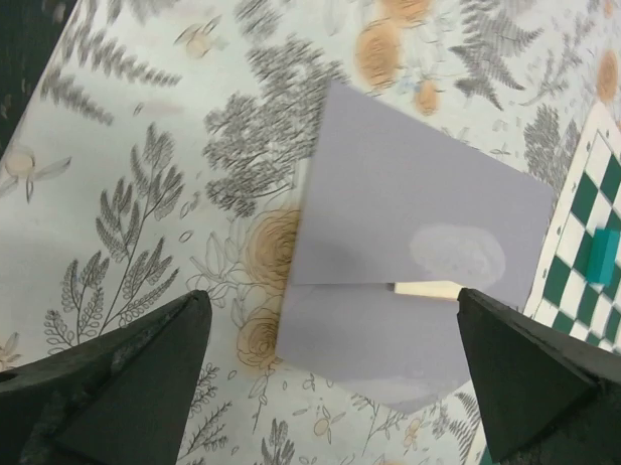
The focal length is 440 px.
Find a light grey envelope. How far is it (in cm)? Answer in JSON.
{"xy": [421, 211], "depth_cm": 24.6}
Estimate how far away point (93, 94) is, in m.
0.144
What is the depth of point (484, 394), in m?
0.124
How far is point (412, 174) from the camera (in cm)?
23.9
